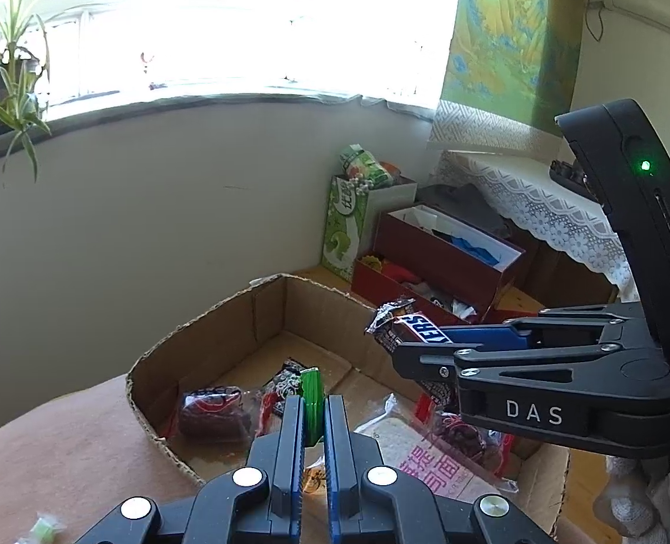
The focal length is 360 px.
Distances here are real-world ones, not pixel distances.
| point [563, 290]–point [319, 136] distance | 1098 mm |
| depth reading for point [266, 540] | 59 mm |
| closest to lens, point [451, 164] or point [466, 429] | Point [466, 429] |
